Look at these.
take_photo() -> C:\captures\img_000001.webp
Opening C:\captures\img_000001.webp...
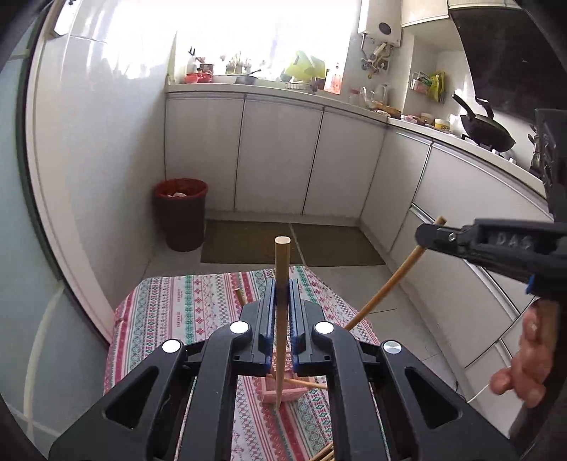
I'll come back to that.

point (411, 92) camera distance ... 1133 mm
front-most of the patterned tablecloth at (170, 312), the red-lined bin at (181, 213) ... the patterned tablecloth
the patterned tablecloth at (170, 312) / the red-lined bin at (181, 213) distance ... 551 mm
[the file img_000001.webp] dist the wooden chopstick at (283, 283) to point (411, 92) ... 1717 mm
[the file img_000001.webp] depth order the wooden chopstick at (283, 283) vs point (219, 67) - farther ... point (219, 67)
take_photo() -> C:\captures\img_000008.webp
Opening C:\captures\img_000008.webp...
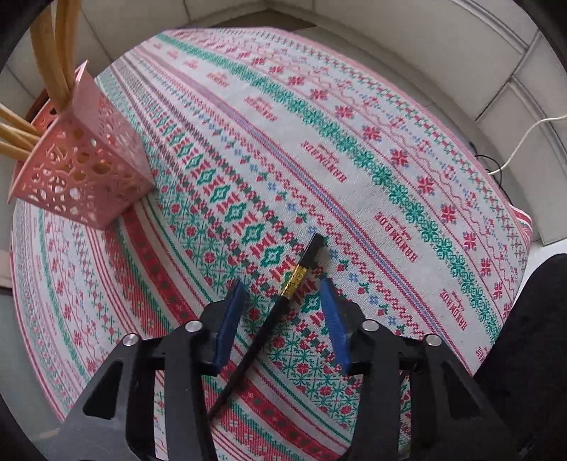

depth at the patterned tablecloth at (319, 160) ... 142 mm
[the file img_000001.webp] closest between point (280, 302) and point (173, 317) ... point (280, 302)
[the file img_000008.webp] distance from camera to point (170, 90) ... 175 mm
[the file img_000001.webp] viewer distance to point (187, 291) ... 486 mm
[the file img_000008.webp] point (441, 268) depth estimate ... 119 mm
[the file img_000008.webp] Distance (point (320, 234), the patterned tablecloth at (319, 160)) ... 52 mm
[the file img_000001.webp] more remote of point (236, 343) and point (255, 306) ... point (255, 306)
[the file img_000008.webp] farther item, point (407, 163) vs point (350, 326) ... point (407, 163)
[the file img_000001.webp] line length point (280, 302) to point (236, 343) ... 48 mm
